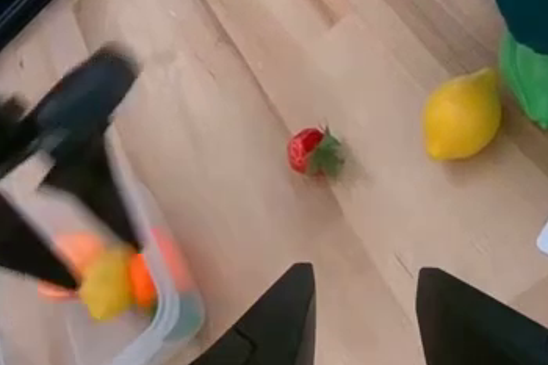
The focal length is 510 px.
Robot, how far forward along the tool axis is the berry at (312,151) from your fingertips (centimetres)? Tell me briefly.
22.9 centimeters or so.

aim check on the berry at (312,151), tolerance 5 centimeters
yes

